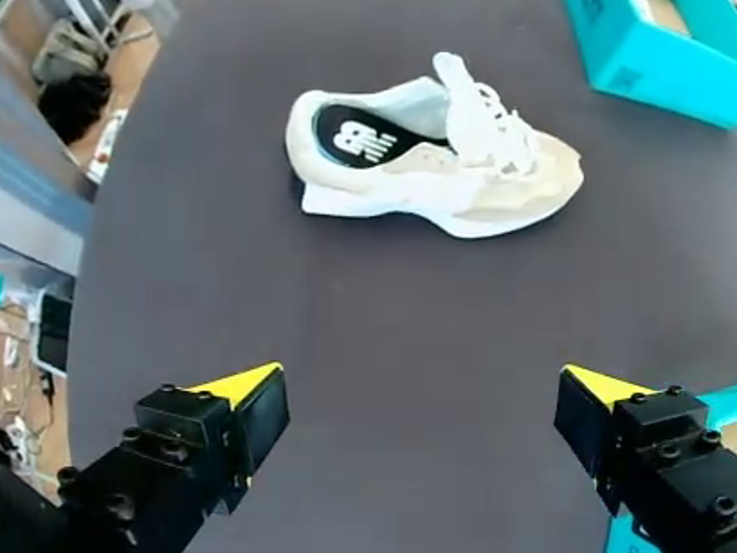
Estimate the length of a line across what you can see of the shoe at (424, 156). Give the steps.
Actual size ≈ 21.7 cm
Edge pixels: (303, 193), (528, 126)
Size in the image = √((528 − 303)² + (193 − 126)²) = 235 px
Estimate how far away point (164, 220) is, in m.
0.355
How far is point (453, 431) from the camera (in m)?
0.319
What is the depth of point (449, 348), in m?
0.343
